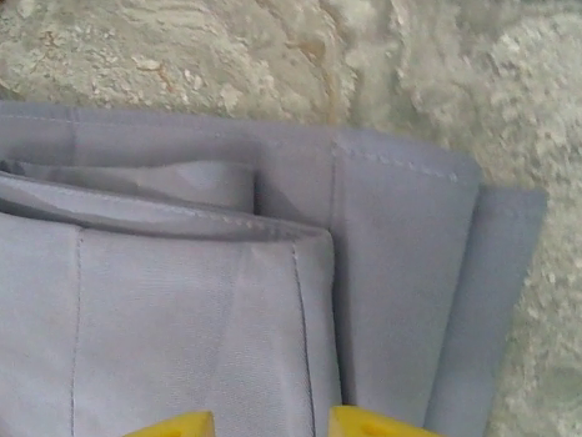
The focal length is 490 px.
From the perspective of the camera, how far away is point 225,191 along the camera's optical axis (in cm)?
14.6

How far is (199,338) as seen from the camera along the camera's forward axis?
0.463 ft

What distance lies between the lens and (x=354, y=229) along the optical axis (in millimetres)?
137

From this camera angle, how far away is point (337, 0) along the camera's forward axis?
0.167 m

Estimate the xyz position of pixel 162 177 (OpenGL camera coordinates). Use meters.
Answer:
(-0.041, 0.013, -0.154)

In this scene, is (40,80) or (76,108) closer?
(76,108)

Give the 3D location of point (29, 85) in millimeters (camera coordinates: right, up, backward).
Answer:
(-120, 61, -220)

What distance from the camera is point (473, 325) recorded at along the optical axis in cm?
13.5

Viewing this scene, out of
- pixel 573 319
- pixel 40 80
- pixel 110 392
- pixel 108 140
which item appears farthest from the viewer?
pixel 40 80

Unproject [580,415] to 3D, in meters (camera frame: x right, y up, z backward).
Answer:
(0.075, -0.051, -0.126)

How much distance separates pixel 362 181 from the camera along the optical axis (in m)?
0.137

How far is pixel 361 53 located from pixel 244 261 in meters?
0.079

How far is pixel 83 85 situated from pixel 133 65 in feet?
0.089

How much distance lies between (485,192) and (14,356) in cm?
17.0

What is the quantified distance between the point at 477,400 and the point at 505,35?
10.4 centimetres

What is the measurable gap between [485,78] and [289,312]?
0.088 metres

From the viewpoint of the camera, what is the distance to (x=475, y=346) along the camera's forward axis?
5.30 inches

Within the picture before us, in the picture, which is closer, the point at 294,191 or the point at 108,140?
the point at 294,191

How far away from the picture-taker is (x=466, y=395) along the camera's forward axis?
134mm

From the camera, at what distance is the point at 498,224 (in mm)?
136

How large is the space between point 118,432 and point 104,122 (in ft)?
0.367

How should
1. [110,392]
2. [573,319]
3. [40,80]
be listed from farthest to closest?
[40,80], [110,392], [573,319]

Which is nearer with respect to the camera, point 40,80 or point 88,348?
point 88,348
